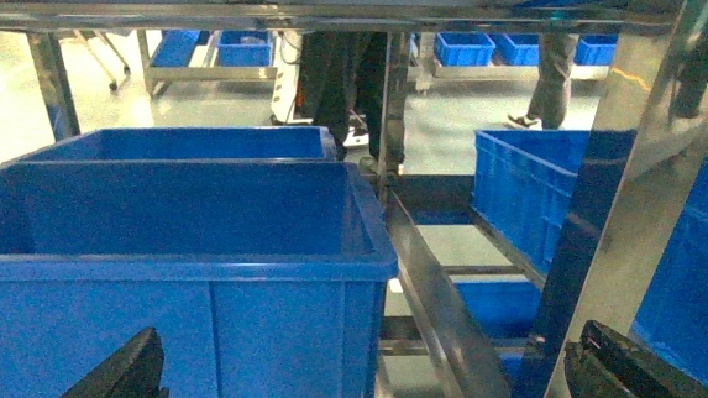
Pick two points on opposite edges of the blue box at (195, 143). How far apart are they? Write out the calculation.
Actual size ≈ 48.7 cm
Edge pixels: (56, 144), (334, 143)
Size in the image = √((334 - 56)² + (144 - 143)²) = 278 px
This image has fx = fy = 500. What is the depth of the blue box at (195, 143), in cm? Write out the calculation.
Distance from the camera = focal length · actual size / size in the image = 500 · 48.7 / 278 = 87.6 cm
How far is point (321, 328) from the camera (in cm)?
38.4
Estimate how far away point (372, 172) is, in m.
1.099
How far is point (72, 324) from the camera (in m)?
0.378
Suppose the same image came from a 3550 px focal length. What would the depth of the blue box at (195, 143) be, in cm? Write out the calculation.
Distance from the camera = focal length · actual size / size in the image = 3550 · 48.7 / 278 = 621.9 cm
